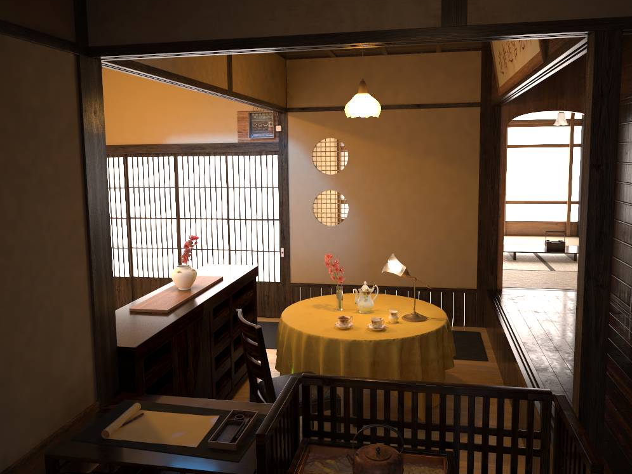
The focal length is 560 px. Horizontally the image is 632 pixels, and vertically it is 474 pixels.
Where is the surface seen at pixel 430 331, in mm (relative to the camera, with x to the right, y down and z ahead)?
(818, 674, 4055)

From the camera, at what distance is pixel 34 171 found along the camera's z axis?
2346 millimetres

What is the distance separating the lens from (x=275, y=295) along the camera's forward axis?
681 cm

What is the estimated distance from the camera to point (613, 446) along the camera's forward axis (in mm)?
2961

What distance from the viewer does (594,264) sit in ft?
7.75

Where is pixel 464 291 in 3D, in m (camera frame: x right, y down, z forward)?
(1.67, 0.62, 6.35)

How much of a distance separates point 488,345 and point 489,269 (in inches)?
35.3

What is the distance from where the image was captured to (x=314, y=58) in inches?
247

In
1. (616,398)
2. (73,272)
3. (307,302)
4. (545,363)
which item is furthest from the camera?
(307,302)

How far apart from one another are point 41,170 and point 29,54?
48 cm

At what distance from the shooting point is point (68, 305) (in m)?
2.60

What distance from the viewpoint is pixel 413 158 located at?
6.24 metres

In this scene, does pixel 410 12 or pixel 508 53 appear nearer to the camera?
pixel 410 12

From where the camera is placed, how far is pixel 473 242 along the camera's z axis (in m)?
6.25

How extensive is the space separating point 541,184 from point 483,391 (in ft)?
41.5

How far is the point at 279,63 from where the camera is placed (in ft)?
20.0

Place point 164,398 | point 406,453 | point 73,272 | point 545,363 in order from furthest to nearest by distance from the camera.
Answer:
point 545,363, point 164,398, point 73,272, point 406,453

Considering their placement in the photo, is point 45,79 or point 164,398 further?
point 164,398

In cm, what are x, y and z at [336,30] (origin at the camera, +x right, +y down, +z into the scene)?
(9, -90, 243)

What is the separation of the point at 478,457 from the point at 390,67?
412 cm

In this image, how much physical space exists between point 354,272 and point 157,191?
4166 millimetres

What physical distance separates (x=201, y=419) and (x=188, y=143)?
4688 mm

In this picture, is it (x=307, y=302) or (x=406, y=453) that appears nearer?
(x=406, y=453)
